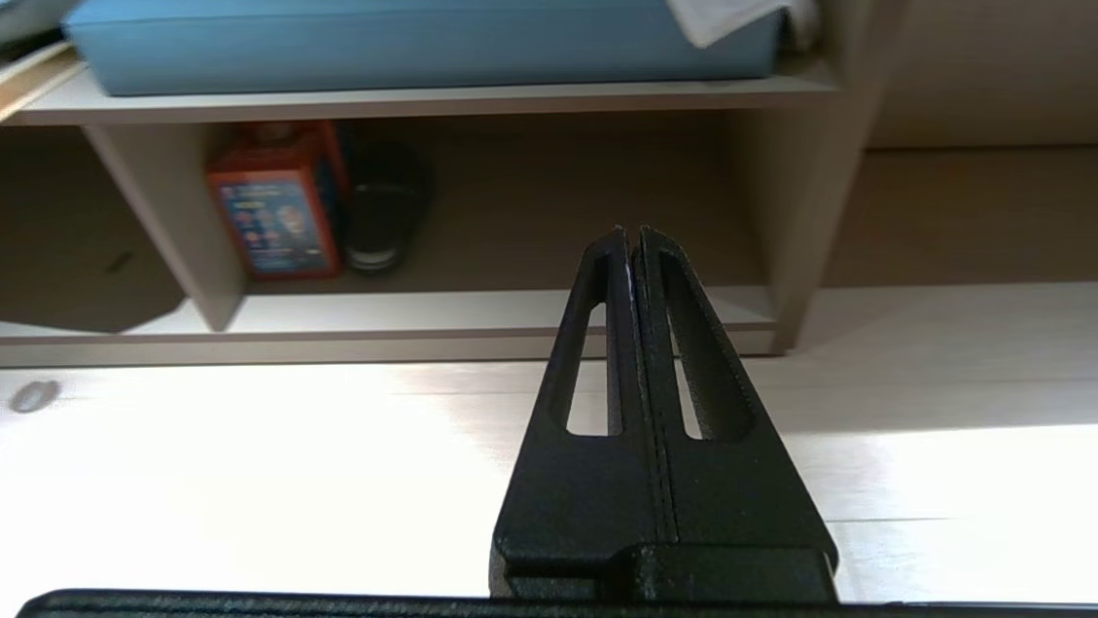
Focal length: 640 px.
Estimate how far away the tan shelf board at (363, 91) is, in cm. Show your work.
Real span ≈ 83.5 cm
Opposite edges: (39, 97), (838, 84)
Apparent span = √((838 − 39)² + (97 − 84)²) = 799 px
Depth = focal length × real span / apparent span = 640 × 83.5 / 799 = 66.9 cm
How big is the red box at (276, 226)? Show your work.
Real span ≈ 19.8 cm
Opposite edges: (268, 145), (281, 277)
Apparent span = √((281 − 268)² + (277 − 145)²) = 133 px
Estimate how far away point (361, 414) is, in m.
0.874
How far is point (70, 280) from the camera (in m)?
0.969
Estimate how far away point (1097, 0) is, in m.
1.082
